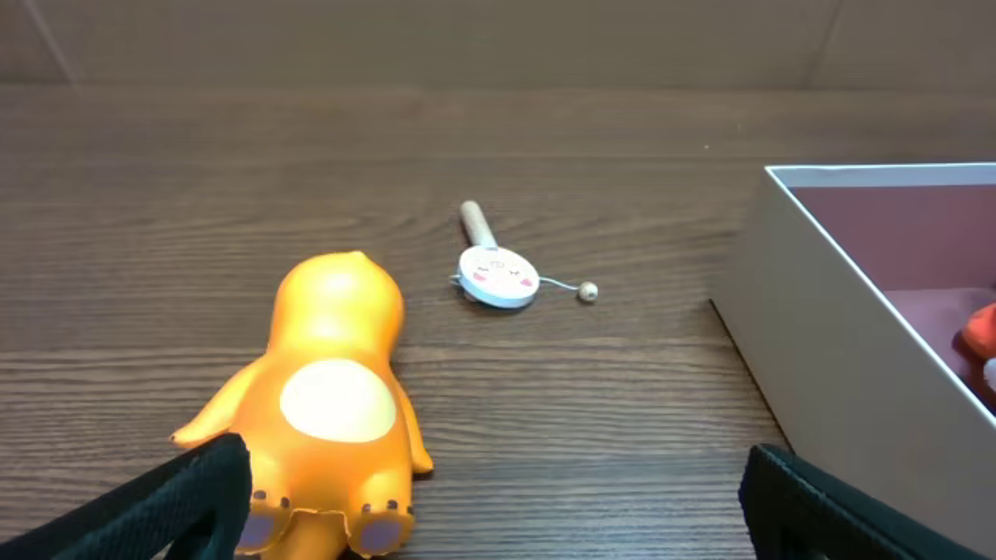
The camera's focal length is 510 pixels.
Operator: The orange toy located at (316, 406) is to the right of the end effector, true? Answer yes or no.
Robot: no
Operator: With 0.08 m more along my pointing direction, would I still be short of the orange toy located at (316, 406)? Answer yes or no.
Robot: no
